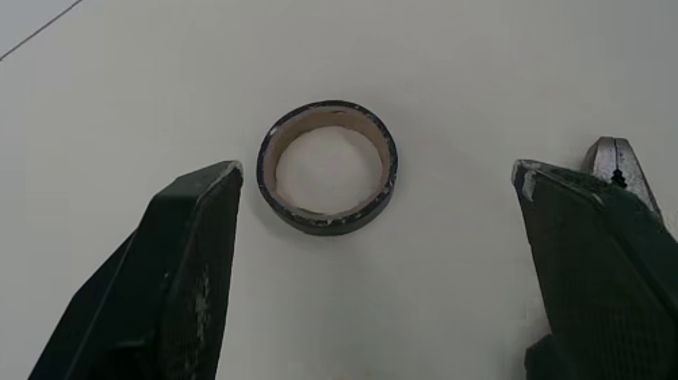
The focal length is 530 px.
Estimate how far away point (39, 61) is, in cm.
19.6
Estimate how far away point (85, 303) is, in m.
0.064
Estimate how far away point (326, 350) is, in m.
0.141
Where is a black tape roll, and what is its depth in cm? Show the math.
Location: (351, 116)
Edge pixels: (257, 168), (397, 168)
Apparent size = 397 - 257 = 140 px
Real size: about 4.1 cm
Distance from the camera = focal length * real size / apparent size = 530 * 4.1 / 140 = 15.5 cm
